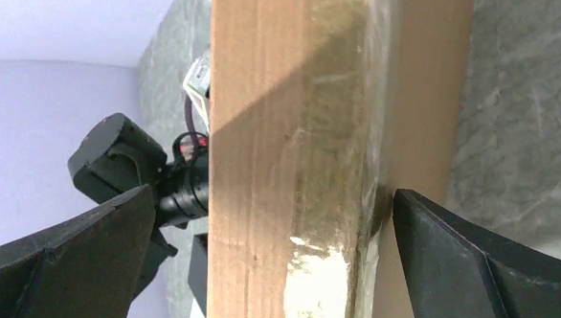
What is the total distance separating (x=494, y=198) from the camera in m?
0.256

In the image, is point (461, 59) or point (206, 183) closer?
point (461, 59)

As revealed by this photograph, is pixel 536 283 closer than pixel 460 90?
Yes

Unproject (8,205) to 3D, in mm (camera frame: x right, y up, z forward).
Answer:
(-525, -89, 810)

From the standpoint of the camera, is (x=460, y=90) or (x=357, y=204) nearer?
(x=357, y=204)

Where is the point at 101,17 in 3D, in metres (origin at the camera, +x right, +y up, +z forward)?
(-0.326, 0.258, 0.753)

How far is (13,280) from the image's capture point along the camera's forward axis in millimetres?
77

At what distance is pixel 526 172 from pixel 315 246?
0.177 metres

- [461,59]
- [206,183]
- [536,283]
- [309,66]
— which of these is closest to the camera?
[536,283]

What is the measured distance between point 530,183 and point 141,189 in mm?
214

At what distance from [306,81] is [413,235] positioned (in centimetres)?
5.6

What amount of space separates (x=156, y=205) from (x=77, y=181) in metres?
0.071

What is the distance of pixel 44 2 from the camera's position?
2.226 ft

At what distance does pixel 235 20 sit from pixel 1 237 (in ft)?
2.887

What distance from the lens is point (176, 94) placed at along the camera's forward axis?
740 mm

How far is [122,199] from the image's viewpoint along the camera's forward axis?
12.9 centimetres

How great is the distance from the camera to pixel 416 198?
0.129 meters

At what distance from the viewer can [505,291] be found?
0.072 m

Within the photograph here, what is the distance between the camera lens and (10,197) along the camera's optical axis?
32.02 inches

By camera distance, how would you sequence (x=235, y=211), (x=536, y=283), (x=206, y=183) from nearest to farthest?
(x=536, y=283) → (x=235, y=211) → (x=206, y=183)

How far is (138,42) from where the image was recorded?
867mm

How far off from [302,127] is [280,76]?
16 mm

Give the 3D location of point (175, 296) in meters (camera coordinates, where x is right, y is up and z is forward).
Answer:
(-0.208, -0.273, 0.841)
